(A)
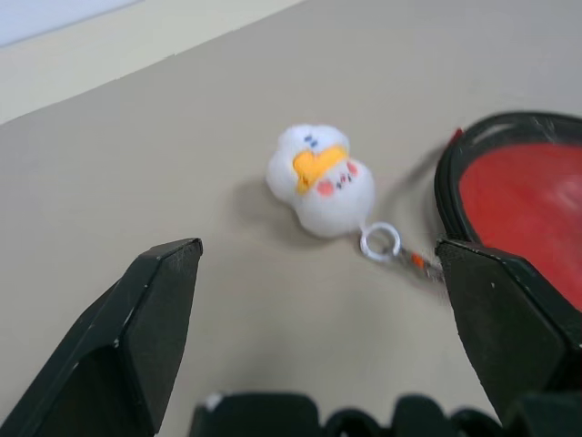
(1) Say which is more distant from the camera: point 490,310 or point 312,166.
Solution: point 312,166
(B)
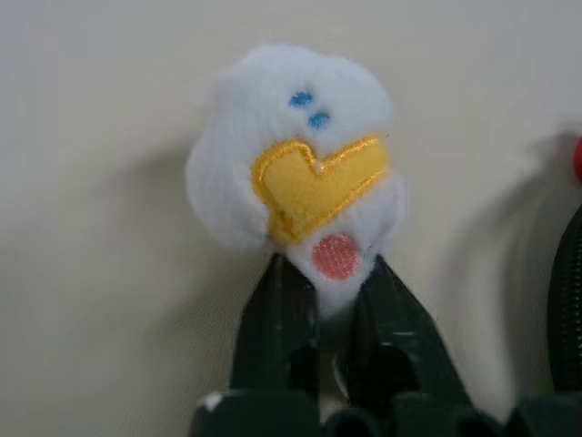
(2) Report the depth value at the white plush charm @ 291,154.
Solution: approximately 7.4 centimeters
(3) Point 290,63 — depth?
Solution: approximately 7.9 centimeters
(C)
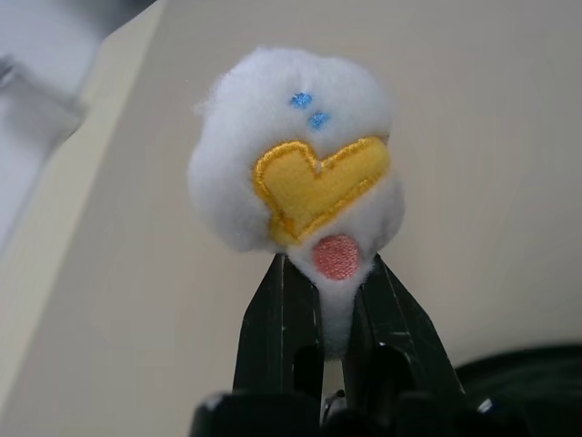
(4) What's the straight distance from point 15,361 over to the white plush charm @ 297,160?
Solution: approximately 40.6 centimeters
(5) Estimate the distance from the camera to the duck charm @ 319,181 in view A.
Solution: approximately 18.4 centimeters
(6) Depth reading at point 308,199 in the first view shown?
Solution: approximately 18.6 centimeters
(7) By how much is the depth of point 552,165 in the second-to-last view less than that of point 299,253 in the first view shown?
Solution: 6.3 centimeters
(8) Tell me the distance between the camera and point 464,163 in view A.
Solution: approximately 21.9 centimeters
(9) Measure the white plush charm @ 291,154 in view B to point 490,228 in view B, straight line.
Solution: approximately 7.4 centimeters
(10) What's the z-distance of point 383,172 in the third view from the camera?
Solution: approximately 7.5 centimeters
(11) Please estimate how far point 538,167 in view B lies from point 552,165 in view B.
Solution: approximately 0.6 centimeters
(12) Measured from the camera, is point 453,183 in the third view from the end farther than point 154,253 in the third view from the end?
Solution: yep
